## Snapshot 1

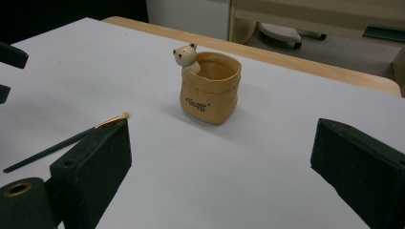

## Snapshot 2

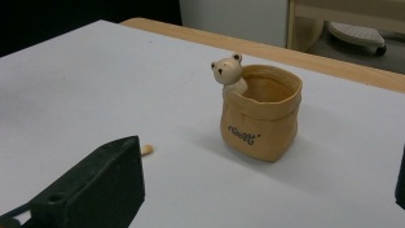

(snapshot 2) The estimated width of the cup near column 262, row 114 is 7.4 centimeters.
